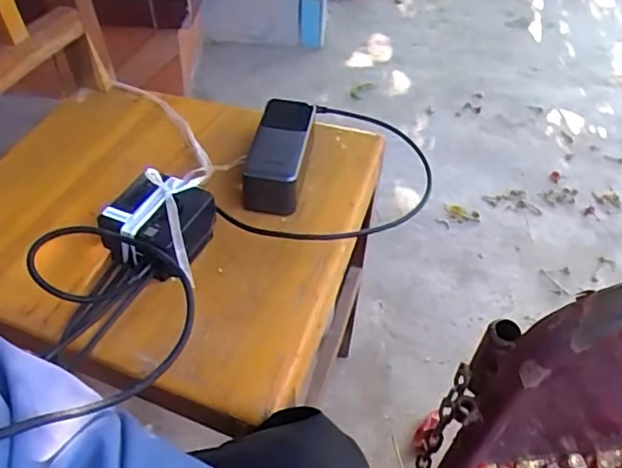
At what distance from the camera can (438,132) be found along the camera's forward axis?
1385mm

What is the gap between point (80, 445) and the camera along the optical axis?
0.319m

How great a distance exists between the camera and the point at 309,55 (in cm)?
165.4

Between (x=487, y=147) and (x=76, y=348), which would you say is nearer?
(x=76, y=348)

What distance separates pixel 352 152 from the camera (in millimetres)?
641

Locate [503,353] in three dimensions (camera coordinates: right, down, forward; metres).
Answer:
(0.101, 0.062, 0.297)

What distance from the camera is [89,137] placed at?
67.7 centimetres

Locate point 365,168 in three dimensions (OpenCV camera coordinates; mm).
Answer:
(59, -71, 611)

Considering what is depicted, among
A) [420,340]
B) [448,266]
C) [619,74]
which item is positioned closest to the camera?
[420,340]

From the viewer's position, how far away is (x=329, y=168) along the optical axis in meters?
0.612

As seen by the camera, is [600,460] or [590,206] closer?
[600,460]

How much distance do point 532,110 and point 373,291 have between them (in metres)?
0.755

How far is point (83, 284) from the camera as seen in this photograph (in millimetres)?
509

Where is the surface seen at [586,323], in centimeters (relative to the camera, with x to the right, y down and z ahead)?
(12.5, 4.1, 25.7)

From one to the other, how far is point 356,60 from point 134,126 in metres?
1.075

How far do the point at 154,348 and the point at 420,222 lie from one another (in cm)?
83.2

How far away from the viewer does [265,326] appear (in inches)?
19.08

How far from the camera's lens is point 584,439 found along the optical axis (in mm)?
419

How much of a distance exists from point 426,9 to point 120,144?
139.7 cm

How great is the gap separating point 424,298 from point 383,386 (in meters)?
0.201

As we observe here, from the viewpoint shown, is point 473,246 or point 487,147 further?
point 487,147

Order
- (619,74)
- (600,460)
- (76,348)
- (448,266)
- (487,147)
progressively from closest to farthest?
(600,460) < (76,348) < (448,266) < (487,147) < (619,74)

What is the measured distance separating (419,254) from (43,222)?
73.8 cm
